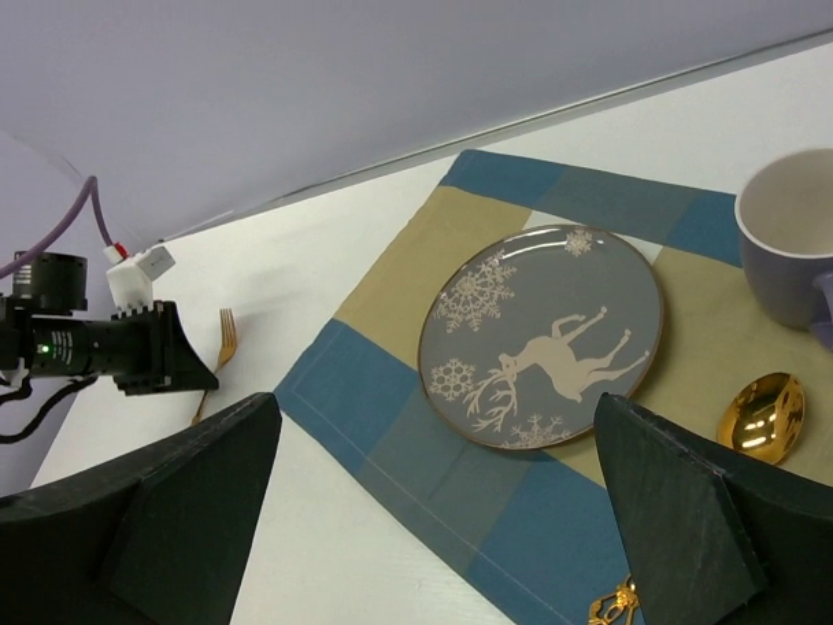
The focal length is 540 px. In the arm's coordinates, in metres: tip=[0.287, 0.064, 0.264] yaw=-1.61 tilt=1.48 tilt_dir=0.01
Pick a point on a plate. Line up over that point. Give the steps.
Plate: pixel (545, 322)
Going straight down, the gripper lands at: (630, 572)
Error right in the image: about -0.031 m
Error up in the image: about 0.200 m
Image right, in the arm's axes = (cos(yaw), sin(yaw)) = (cos(-1.61), sin(-1.61)) = (-0.039, -0.999)
Image up, in the arm's axes = (-sin(yaw), cos(yaw)) = (0.999, -0.039)
Move = error right * image right + error up * image up = -0.031 * (-0.039, -0.999) + 0.200 * (0.999, -0.039) = (0.201, 0.023) m
Goal = tip + move = (0.287, 0.064) + (0.201, 0.023) = (0.488, 0.087) m
Distance to move = sqrt(0.201^2 + 0.023^2) = 0.202 m
Lined up already (within 0.02 m)? 0.202 >= 0.02, so no
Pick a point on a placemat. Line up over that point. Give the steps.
Placemat: pixel (522, 524)
Going straight down, the gripper lands at: (630, 572)
Error right in the image: about -0.069 m
Error up in the image: about 0.038 m
Image right, in the arm's axes = (cos(yaw), sin(yaw)) = (cos(-1.61), sin(-1.61)) = (-0.039, -0.999)
Image up, in the arm's axes = (-sin(yaw), cos(yaw)) = (0.999, -0.039)
Move = error right * image right + error up * image up = -0.069 * (-0.039, -0.999) + 0.038 * (0.999, -0.039) = (0.041, 0.067) m
Goal = tip + move = (0.287, 0.064) + (0.041, 0.067) = (0.328, 0.131) m
Distance to move = sqrt(0.041^2 + 0.067^2) = 0.079 m
Lined up already (within 0.02 m)? 0.079 >= 0.02, so no
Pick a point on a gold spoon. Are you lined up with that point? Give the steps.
Gold spoon: pixel (762, 421)
Going straight down, the gripper lands at: (630, 572)
Error right in the image: about 0.098 m
Error up in the image: about 0.073 m
Image right, in the arm's axes = (cos(yaw), sin(yaw)) = (cos(-1.61), sin(-1.61)) = (-0.039, -0.999)
Image up, in the arm's axes = (-sin(yaw), cos(yaw)) = (0.999, -0.039)
Move = error right * image right + error up * image up = 0.098 * (-0.039, -0.999) + 0.073 * (0.999, -0.039) = (0.069, -0.101) m
Goal = tip + move = (0.287, 0.064) + (0.069, -0.101) = (0.356, -0.037) m
Distance to move = sqrt(0.069^2 + (-0.101)^2) = 0.122 m
Lined up (within 0.02 m)? 0.122 >= 0.02, so no
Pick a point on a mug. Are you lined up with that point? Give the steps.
Mug: pixel (804, 211)
Going straight down, the gripper lands at: (630, 572)
Error right in the image: about 0.159 m
Error up in the image: about 0.187 m
Image right, in the arm's axes = (cos(yaw), sin(yaw)) = (cos(-1.61), sin(-1.61)) = (-0.039, -0.999)
Image up, in the arm's axes = (-sin(yaw), cos(yaw)) = (0.999, -0.039)
Move = error right * image right + error up * image up = 0.159 * (-0.039, -0.999) + 0.187 * (0.999, -0.039) = (0.181, -0.166) m
Goal = tip + move = (0.287, 0.064) + (0.181, -0.166) = (0.468, -0.102) m
Distance to move = sqrt(0.181^2 + (-0.166)^2) = 0.246 m
Lined up (within 0.02 m)? 0.246 >= 0.02, so no
